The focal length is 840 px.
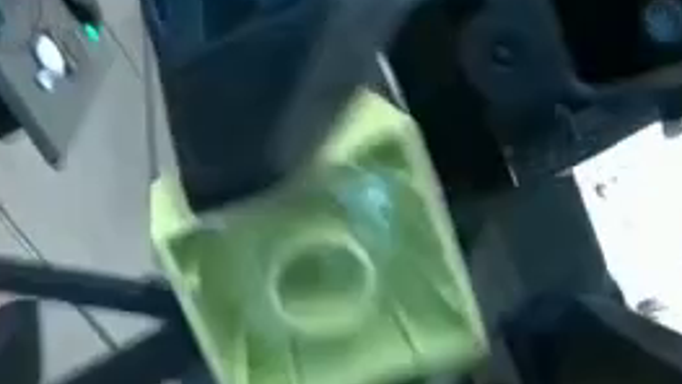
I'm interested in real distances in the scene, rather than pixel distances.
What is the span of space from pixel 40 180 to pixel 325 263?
132.66 inches

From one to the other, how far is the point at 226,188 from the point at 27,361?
1.31 inches

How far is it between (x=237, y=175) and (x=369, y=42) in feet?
0.126

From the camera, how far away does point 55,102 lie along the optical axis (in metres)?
1.068

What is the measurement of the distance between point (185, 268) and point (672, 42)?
0.119 metres

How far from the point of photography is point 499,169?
0.181 meters

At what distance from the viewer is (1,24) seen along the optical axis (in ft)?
3.139

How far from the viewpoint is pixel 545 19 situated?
0.571 ft

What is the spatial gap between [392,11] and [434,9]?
4.6 centimetres

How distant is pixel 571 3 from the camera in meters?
0.173

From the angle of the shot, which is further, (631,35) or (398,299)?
(631,35)

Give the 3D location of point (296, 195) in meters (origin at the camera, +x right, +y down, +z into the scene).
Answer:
(-0.005, 0.000, 0.095)

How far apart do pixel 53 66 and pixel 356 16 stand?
1.074 metres

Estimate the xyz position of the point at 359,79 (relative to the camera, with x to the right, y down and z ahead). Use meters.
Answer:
(0.002, -0.015, 0.110)

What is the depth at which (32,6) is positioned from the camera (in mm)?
1126

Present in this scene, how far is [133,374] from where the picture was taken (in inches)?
25.22

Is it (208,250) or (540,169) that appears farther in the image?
(540,169)

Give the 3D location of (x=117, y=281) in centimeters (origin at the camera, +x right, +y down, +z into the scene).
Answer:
(-16.7, 6.7, 61.0)

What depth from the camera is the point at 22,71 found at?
0.988 meters

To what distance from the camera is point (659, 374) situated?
3.54 inches

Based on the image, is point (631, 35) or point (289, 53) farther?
point (631, 35)
